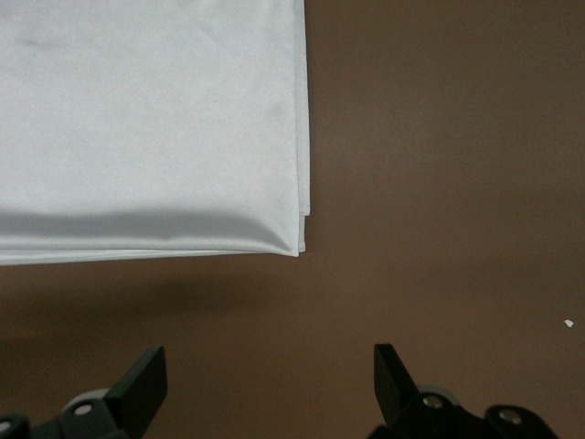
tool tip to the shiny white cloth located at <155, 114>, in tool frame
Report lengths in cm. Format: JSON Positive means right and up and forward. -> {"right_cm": -12.4, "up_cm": 14.2, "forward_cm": 20.2}
